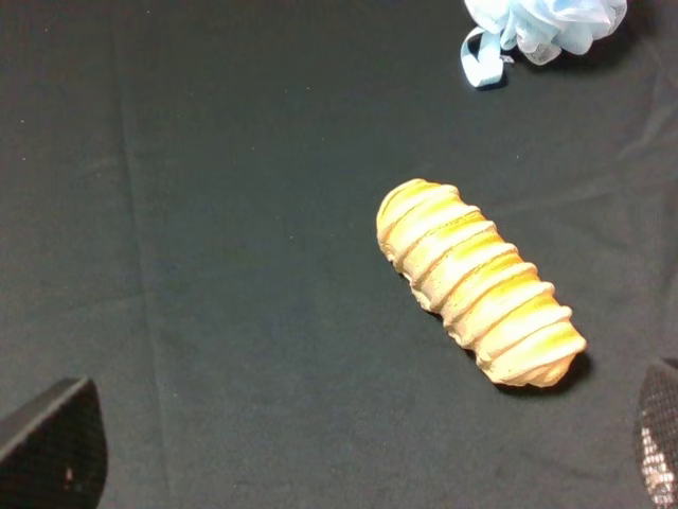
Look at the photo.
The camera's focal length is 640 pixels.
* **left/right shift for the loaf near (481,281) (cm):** right 7.3
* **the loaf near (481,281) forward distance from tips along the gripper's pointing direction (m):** 0.220
